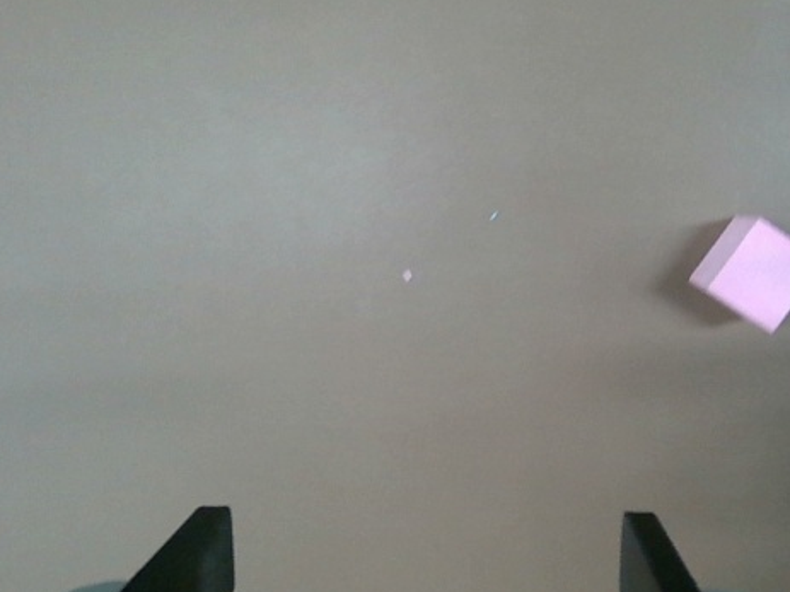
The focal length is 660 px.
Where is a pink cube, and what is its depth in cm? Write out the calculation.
Location: (758, 270)
Opposite edges: (732, 307), (783, 232)
Apparent size = √((783 - 732)² + (307 - 232)²) = 91 px
Physical size ≈ 6.5 cm
Depth = focal length · physical size / apparent size = 660 · 6.5 / 91 = 47.1 cm
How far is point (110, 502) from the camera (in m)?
0.62
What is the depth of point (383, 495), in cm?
59.5
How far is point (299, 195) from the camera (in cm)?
56.5
